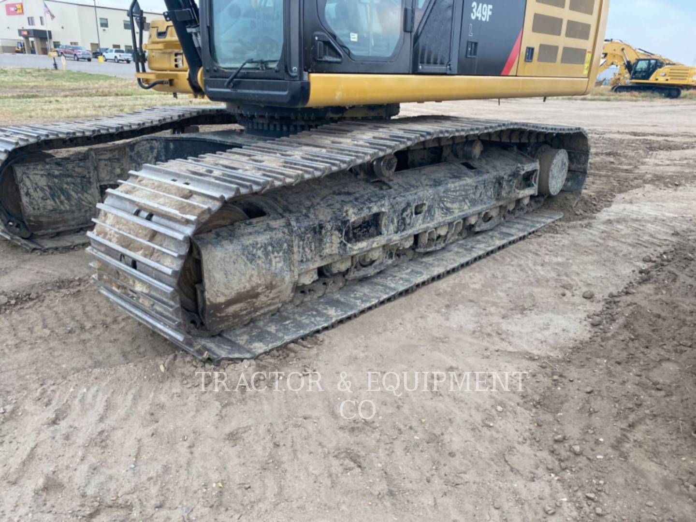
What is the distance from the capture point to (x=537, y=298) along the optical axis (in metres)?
4.84

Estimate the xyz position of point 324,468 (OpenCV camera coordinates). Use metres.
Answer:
(-0.11, 1.00, 2.78)

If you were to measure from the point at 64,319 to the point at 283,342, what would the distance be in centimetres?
172

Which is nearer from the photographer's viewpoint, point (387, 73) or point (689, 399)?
point (689, 399)

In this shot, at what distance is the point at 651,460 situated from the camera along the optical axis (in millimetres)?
2883

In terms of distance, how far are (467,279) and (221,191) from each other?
2641 mm

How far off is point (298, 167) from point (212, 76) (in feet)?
4.58

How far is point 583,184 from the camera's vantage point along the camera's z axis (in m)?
7.58

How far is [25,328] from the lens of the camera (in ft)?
13.5

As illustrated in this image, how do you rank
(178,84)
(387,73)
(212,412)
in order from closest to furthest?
(212,412) → (387,73) → (178,84)

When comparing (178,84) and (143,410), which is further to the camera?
(178,84)

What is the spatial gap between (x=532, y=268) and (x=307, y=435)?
3.28 meters

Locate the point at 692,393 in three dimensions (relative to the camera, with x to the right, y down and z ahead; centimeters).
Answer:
(206, 79, 346)

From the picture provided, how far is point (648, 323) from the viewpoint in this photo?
4.36 m

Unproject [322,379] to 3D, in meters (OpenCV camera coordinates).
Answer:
(-0.16, 0.72, 3.54)

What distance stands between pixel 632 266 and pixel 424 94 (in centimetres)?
264

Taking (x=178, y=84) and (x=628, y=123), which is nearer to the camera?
(x=178, y=84)

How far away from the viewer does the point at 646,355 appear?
3.91 meters

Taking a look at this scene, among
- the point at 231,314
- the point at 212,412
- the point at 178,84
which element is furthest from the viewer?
the point at 178,84

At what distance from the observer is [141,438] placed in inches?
117

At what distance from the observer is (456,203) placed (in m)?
5.57

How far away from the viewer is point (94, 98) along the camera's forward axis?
17.6 metres

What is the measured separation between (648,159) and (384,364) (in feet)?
31.8
